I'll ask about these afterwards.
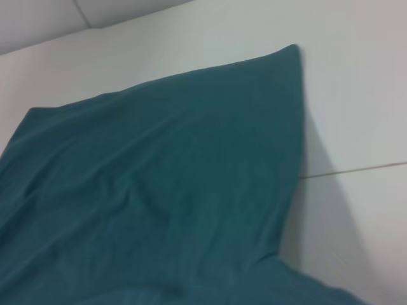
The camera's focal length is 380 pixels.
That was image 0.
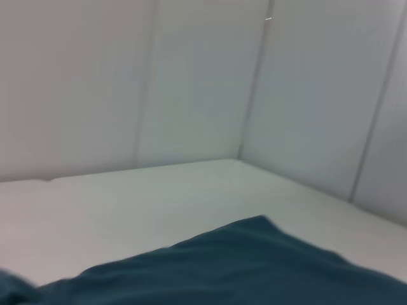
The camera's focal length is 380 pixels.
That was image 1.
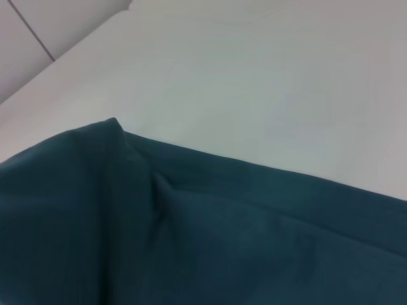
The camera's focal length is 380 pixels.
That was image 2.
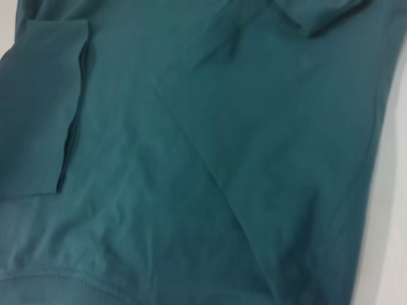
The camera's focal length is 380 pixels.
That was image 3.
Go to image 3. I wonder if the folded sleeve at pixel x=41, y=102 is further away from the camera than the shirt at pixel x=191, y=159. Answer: yep
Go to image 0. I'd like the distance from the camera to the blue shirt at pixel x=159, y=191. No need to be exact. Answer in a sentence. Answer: In camera coordinates, the blue shirt at pixel x=159, y=191 has a depth of 48 centimeters.
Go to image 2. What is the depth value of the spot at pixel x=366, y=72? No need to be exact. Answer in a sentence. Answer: The distance from the camera to the spot at pixel x=366, y=72 is 38 centimeters.
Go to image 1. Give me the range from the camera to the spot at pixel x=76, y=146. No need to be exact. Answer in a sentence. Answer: The camera is separated from the spot at pixel x=76, y=146 by 85 centimeters.
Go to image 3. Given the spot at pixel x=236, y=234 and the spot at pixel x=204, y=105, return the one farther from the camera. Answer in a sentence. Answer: When the spot at pixel x=236, y=234 and the spot at pixel x=204, y=105 are compared by camera distance, the farther is the spot at pixel x=204, y=105.
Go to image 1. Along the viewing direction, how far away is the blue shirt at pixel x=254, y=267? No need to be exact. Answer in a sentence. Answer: The blue shirt at pixel x=254, y=267 is at a depth of 56 centimeters.
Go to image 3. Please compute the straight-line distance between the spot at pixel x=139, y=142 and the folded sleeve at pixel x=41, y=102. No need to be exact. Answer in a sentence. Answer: The estimated distance from the folded sleeve at pixel x=41, y=102 to the spot at pixel x=139, y=142 is 13 centimeters.
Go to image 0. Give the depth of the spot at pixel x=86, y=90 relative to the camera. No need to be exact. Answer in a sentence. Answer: From where the picture was taken, the spot at pixel x=86, y=90 is about 75 centimeters away.
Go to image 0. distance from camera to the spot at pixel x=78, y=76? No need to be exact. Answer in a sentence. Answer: The spot at pixel x=78, y=76 has a depth from the camera of 81 centimeters.
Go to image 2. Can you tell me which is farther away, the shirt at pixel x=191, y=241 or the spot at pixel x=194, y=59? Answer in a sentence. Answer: Depth comparison of the shirt at pixel x=191, y=241 and the spot at pixel x=194, y=59: the farther is the spot at pixel x=194, y=59.
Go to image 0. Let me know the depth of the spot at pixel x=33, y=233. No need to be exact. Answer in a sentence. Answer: The spot at pixel x=33, y=233 appears at a camera distance of 51 centimeters.
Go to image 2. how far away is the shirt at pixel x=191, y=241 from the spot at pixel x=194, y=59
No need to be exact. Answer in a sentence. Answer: The estimated distance from the shirt at pixel x=191, y=241 to the spot at pixel x=194, y=59 is 28 centimeters.
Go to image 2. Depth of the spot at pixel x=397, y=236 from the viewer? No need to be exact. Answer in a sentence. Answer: Looking through the camera, the spot at pixel x=397, y=236 is about 26 centimeters away.
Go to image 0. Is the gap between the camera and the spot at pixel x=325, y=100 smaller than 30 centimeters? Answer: nope
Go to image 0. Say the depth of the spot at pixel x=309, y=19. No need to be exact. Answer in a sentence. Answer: The camera's distance to the spot at pixel x=309, y=19 comes out to 65 centimeters.
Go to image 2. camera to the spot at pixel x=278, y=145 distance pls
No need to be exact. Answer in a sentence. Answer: Along the camera's viewing axis, the spot at pixel x=278, y=145 is 36 centimeters out.
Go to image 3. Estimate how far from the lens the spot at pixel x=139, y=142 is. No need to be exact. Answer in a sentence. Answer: The spot at pixel x=139, y=142 appears at a camera distance of 32 centimeters.
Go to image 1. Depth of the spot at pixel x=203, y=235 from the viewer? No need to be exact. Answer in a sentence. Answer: The camera's distance to the spot at pixel x=203, y=235 comes out to 64 centimeters.
